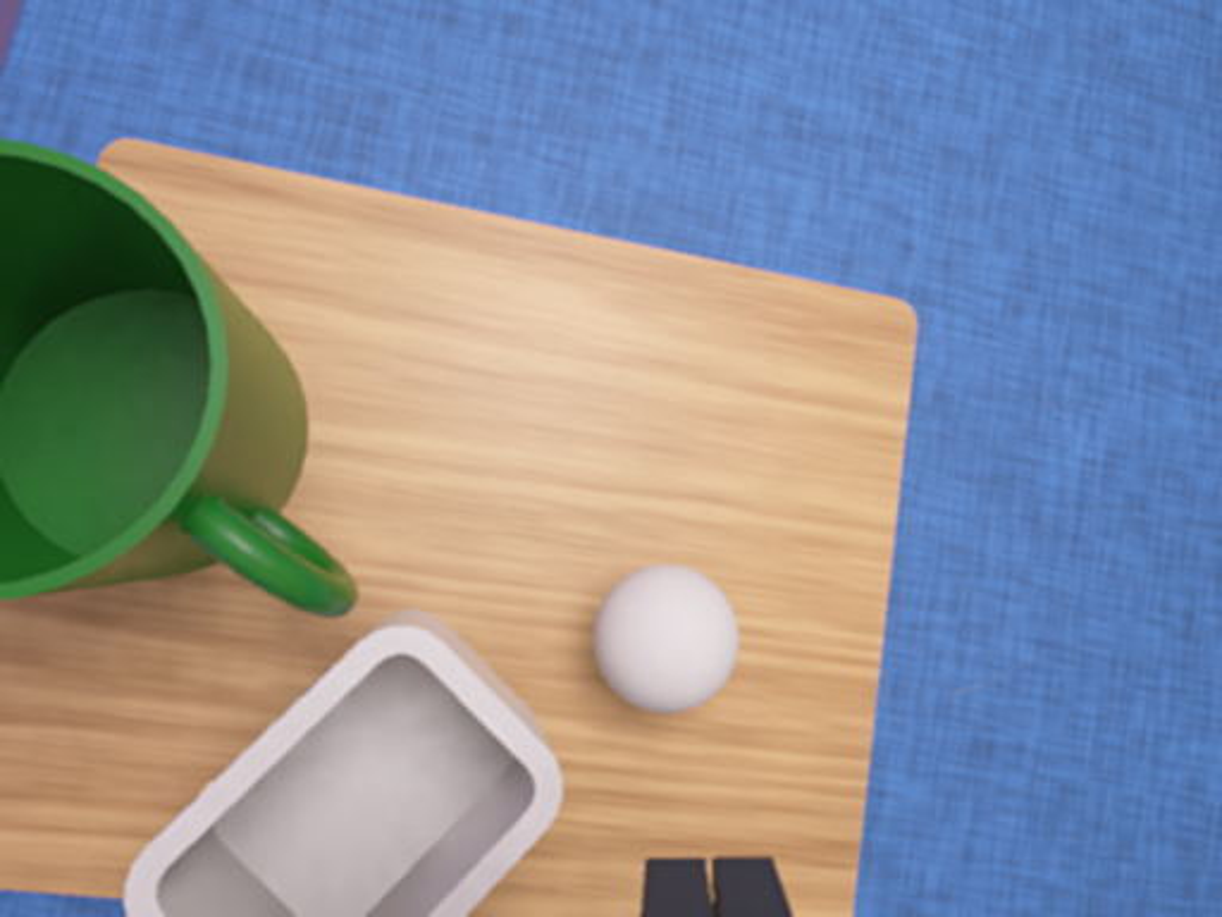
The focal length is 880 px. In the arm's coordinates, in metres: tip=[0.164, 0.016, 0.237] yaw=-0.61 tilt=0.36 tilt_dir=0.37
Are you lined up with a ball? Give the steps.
Ball: at (667, 638)
Where the gripper would land: (583, 724)
Offset right in the image ≈ 0.018 m
Offset up in the image ≈ 0.030 m
Image right, in the arm's axes = (cos(yaw), sin(yaw)) = (cos(-0.61), sin(-0.61)) = (0.820, -0.573)
Image up, in the arm's axes = (-sin(yaw), cos(yaw)) = (0.573, 0.820)
Move = offset right · image right + offset up · image up = 0.018 · (0.820, -0.573) + 0.030 · (0.573, 0.820) = (0.032, 0.014) m
Target = tip + move = (0.164, 0.016) + (0.032, 0.014) = (0.196, 0.030) m
Distance to move = √(0.032² + 0.014²) = 0.035 m
Lined up (within 0.02 m)? 0.035 ≥ 0.02, so no
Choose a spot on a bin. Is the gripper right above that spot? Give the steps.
Bin: at (366, 794)
Where the gripper would land: (583, 724)
Offset right in the image ≈ -0.065 m
Offset up in the image ≈ -0.015 m
Image right, in the arm's axes = (cos(yaw), sin(yaw)) = (cos(-0.61), sin(-0.61)) = (0.820, -0.573)
Image up, in the arm's axes = (-sin(yaw), cos(yaw)) = (0.573, 0.820)
Move = offset right · image right + offset up · image up = -0.065 · (0.820, -0.573) + (-0.015) · (0.573, 0.820) = (-0.062, 0.025) m
Target = tip + move = (0.164, 0.016) + (-0.062, 0.025) = (0.102, 0.041) m
Distance to move = √((-0.062)² + 0.025²) = 0.067 m
Lined up (within 0.02 m)? 0.067 ≥ 0.02, so no
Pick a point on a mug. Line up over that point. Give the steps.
Mug: at (139, 402)
Where the gripper would land: (583, 724)
Offset right in the image ≈ -0.129 m
Offset up in the image ≈ 0.100 m
Image right, in the arm's axes = (cos(yaw), sin(yaw)) = (cos(-0.61), sin(-0.61)) = (0.820, -0.573)
Image up, in the arm's axes = (-sin(yaw), cos(yaw)) = (0.573, 0.820)
Move = offset right · image right + offset up · image up = -0.129 · (0.820, -0.573) + 0.100 · (0.573, 0.820) = (-0.048, 0.156) m
Target = tip + move = (0.164, 0.016) + (-0.048, 0.156) = (0.116, 0.172) m
Distance to move = √((-0.048)² + 0.156²) = 0.163 m
Lined up already (within 0.02 m)? 0.163 ≥ 0.02, so no
